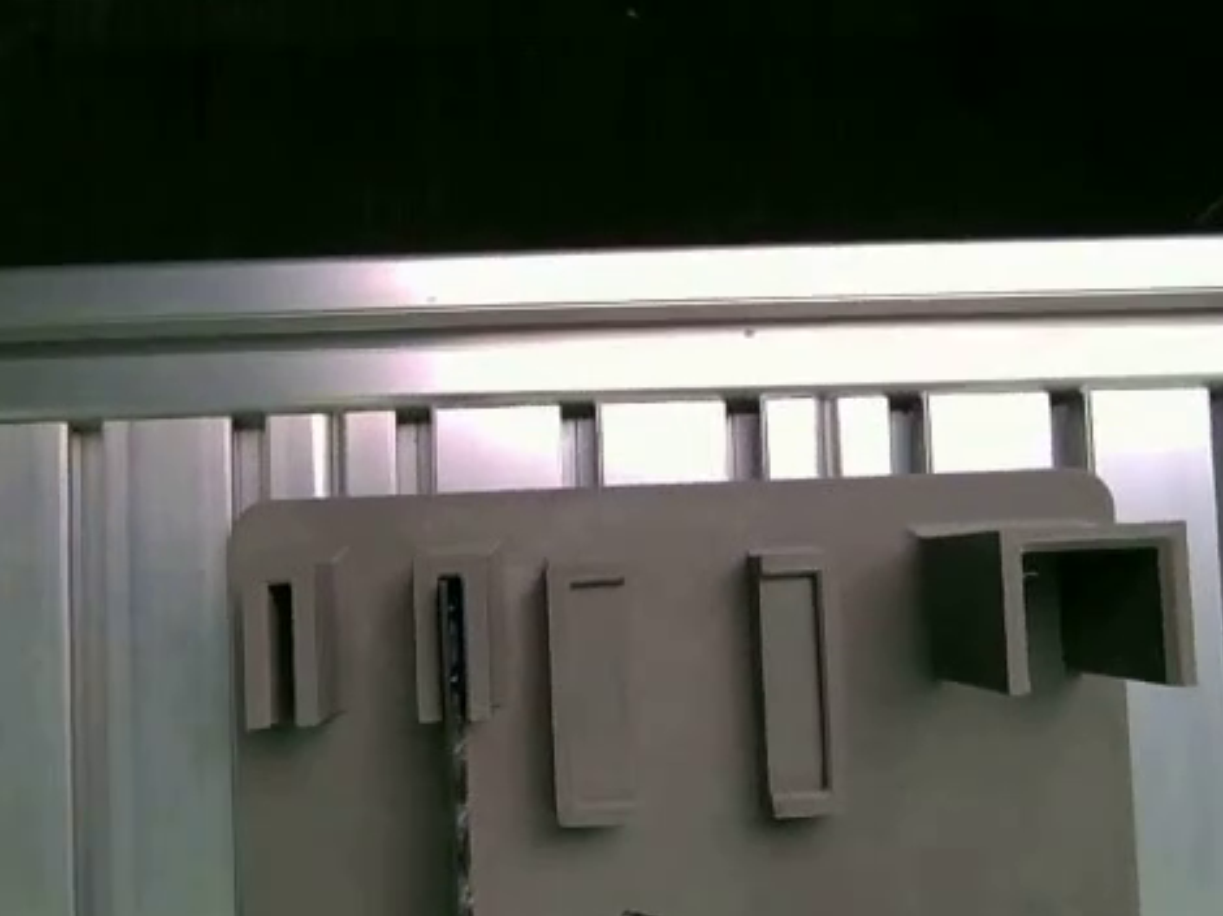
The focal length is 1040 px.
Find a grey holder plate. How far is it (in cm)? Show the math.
Location: (794, 722)
Edge pixels: (240, 831), (1129, 804)
Size in pixels = sqrt((1129 - 240)^2 + (831 - 804)^2) = 889 px
Real size: about 20.7 cm
Distance = focal length * real size / size in pixels = 1040 * 20.7 / 889 = 24.2 cm
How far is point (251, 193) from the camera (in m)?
0.958
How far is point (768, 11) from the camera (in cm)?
100.4
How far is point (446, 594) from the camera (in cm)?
21.3
